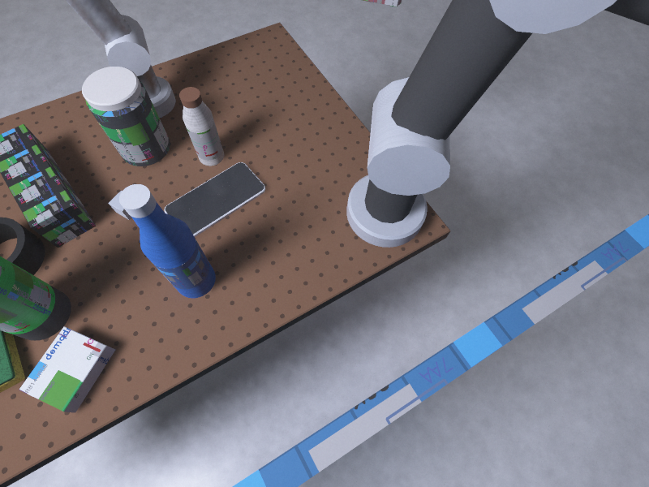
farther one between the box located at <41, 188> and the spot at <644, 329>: The spot at <644, 329>.
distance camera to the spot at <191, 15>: 197.2 centimeters.
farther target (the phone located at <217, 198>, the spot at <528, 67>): The spot at <528, 67>.
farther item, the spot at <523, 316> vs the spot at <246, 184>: The spot at <246, 184>.
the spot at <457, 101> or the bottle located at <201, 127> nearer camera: The spot at <457, 101>.
